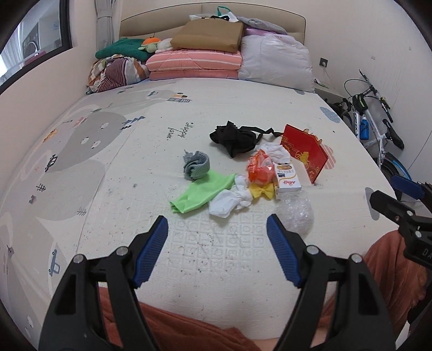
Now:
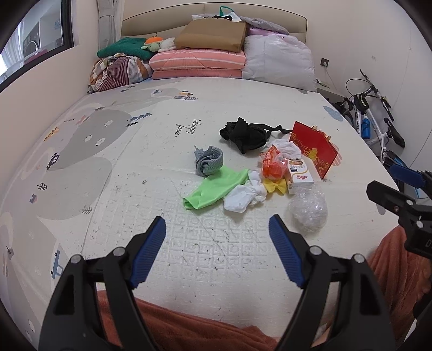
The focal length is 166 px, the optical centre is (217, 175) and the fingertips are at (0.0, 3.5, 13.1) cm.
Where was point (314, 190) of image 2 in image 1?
[300, 197]
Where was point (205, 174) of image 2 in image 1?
[192, 178]
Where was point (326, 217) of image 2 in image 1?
[312, 224]
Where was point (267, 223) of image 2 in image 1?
[252, 228]
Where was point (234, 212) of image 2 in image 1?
[218, 217]
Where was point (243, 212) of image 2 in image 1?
[227, 217]
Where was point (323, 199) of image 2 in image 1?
[309, 206]
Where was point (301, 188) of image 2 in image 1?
[287, 193]
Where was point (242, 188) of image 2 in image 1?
[227, 193]
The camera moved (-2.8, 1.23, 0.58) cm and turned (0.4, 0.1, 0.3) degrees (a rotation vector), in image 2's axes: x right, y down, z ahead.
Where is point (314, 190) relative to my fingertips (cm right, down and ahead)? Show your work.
In image 1: (300, 197)
Lens distortion: too large to triangulate
Depth by eye ≈ 28.8 cm
Right of the camera ≈ 19.3 cm
Down from the camera ≈ 3.1 cm
Offset = (right, down, depth) - fingertips = (19.3, 3.1, 28.8) - (0.0, 3.5, 13.1) = (19.3, -0.4, 15.7) cm
Between the fingers? no
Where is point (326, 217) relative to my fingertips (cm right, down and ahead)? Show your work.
In image 1: (312, 224)
Lens distortion: too large to triangulate
Depth by eye ≈ 25.5 cm
Right of the camera ≈ 20.5 cm
Down from the camera ≈ 8.0 cm
Offset = (right, down, depth) - fingertips = (20.5, 8.0, 25.5) - (0.0, 3.5, 13.1) = (20.5, 4.5, 12.4) cm
Between the fingers? no
